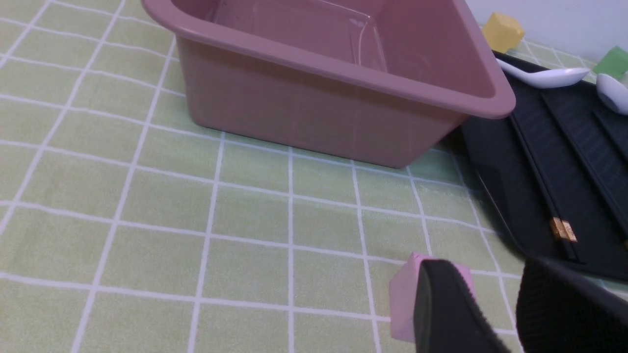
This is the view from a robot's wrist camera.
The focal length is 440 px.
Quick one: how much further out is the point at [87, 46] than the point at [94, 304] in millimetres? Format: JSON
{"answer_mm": 112}
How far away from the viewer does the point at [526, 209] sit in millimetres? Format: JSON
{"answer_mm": 352}
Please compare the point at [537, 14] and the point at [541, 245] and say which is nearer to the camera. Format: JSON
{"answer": "point at [541, 245]"}
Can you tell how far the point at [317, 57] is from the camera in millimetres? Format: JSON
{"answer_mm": 235}
